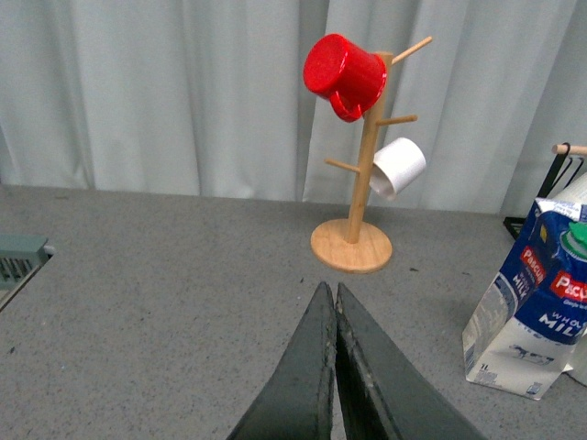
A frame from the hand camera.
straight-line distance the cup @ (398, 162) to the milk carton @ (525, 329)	26 cm
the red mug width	9 cm
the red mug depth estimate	38 cm
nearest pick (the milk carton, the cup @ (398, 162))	the milk carton
